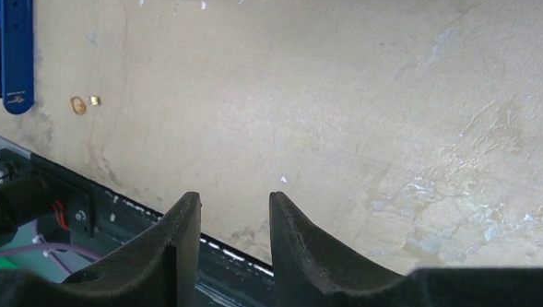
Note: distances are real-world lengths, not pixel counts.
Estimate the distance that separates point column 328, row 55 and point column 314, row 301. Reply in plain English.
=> The actual distance between point column 328, row 55 and point column 314, row 301 is close to 10.3in.
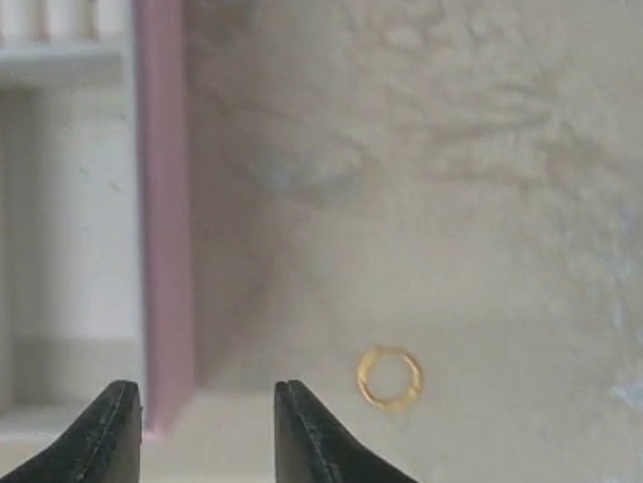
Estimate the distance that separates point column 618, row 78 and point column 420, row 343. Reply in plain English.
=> The actual distance between point column 618, row 78 and point column 420, row 343 is close to 4.4in.
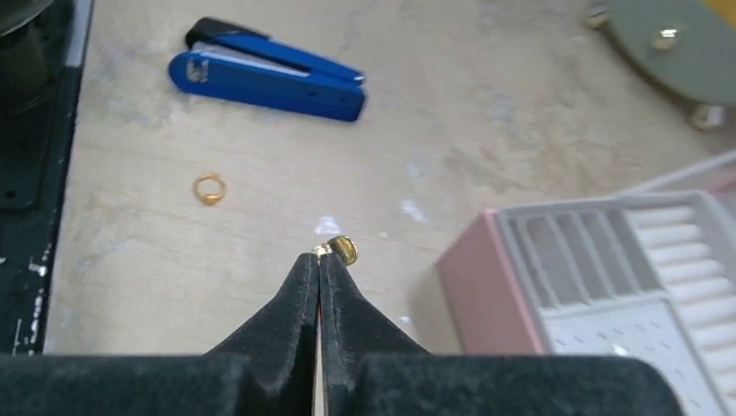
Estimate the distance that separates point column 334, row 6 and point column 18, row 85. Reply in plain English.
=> The actual distance between point column 334, row 6 and point column 18, row 85 is close to 11.4in.
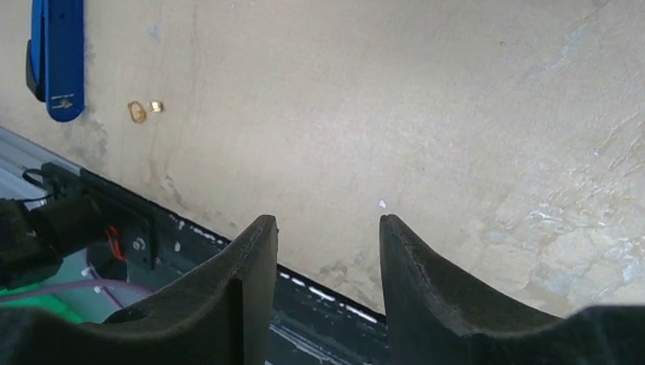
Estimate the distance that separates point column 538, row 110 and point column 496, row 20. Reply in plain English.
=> The actual distance between point column 538, row 110 and point column 496, row 20 is close to 2.2in.
